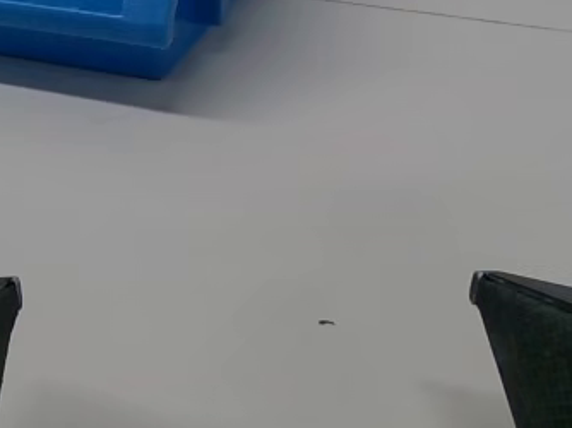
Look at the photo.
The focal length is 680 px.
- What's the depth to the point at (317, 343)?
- about 14.3 centimetres
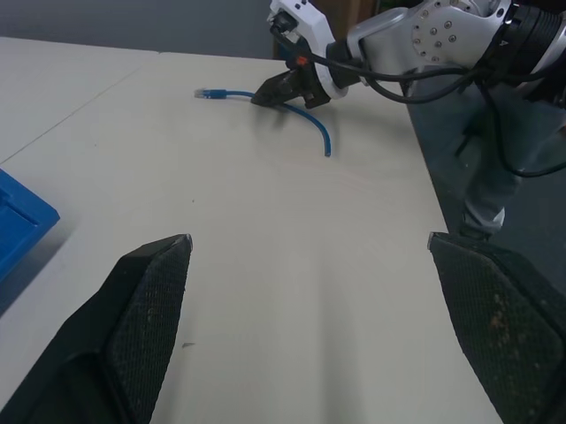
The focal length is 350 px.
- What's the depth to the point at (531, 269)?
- about 7.0 centimetres
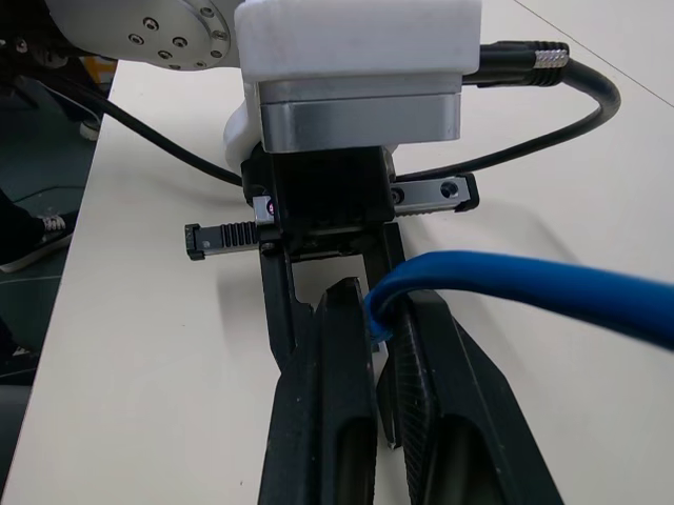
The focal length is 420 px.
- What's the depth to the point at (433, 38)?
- about 7.7 centimetres
